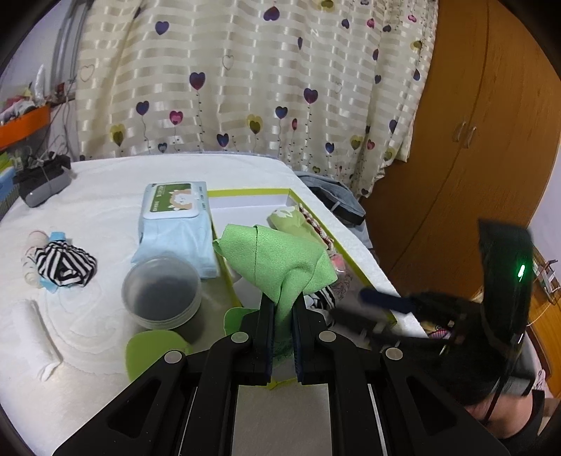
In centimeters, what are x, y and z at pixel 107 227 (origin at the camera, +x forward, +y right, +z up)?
(24.8, -25.9, 1.6)

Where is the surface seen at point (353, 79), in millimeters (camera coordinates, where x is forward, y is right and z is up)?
(649, 291, 630)

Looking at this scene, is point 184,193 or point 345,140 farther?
point 345,140

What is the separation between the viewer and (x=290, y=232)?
28.1 centimetres

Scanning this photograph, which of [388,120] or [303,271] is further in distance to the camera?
[388,120]

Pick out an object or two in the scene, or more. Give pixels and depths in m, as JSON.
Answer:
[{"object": "white textured towel-like spread", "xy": [105, 207], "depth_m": 0.277}]

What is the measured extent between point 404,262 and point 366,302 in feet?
2.92

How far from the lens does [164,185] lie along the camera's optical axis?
251mm

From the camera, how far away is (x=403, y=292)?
93.6 centimetres

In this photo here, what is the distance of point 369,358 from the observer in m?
0.07

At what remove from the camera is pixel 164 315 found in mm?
136

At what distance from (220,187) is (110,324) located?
0.31m

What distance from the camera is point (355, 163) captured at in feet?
3.12

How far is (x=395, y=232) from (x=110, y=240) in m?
1.07

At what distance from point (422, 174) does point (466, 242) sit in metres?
0.35

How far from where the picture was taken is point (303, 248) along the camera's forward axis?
4.42 inches

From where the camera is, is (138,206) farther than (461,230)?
No

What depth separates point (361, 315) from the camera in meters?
0.15
